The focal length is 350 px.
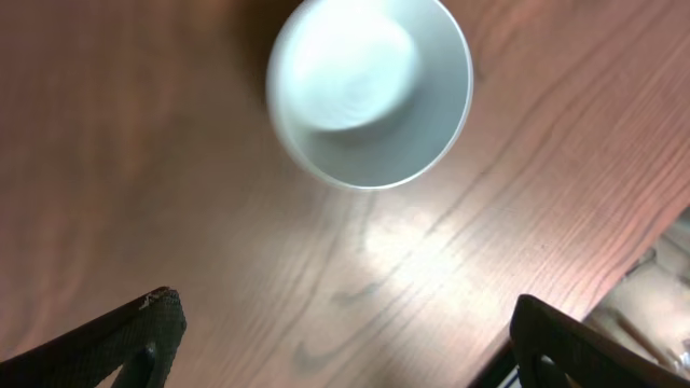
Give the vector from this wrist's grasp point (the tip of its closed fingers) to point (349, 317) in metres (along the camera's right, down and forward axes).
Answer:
(0.007, 0.077, 0.217)

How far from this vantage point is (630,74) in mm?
282

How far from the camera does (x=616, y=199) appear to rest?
0.325 metres

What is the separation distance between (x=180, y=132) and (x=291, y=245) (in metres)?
0.116

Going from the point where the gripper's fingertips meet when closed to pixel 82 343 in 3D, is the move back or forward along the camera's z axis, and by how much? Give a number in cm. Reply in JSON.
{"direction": "back", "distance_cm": 2.7}

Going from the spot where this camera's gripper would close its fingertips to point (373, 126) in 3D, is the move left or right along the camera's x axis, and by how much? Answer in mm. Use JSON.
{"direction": "right", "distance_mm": 23}

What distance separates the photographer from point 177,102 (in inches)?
8.95

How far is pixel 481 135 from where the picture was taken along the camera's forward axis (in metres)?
0.276

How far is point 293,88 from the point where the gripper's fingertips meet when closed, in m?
0.179

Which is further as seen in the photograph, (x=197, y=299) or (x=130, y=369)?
(x=197, y=299)

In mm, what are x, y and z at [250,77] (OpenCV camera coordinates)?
(-60, -76, 230)

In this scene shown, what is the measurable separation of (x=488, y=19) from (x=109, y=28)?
0.248m

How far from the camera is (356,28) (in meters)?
0.231

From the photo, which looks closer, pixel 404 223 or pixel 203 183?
pixel 203 183

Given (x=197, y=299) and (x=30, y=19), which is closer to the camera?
(x=30, y=19)

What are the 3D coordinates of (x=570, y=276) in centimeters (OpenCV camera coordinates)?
(22.9, 8.4, 34.7)

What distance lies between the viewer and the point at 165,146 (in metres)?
0.235

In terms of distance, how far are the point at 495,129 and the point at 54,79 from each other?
0.305 meters

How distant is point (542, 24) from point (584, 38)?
0.130 feet

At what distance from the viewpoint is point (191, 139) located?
0.777ft

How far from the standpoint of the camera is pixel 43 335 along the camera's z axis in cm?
26.5

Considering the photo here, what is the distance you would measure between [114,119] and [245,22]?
0.105 metres

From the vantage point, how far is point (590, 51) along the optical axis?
269 mm

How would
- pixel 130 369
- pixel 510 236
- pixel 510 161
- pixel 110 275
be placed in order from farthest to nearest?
pixel 510 236 > pixel 510 161 > pixel 110 275 > pixel 130 369

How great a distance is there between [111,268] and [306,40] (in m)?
0.217

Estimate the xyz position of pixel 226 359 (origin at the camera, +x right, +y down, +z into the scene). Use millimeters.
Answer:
(-100, 146, 303)

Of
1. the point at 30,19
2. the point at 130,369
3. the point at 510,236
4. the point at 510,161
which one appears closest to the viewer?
the point at 130,369
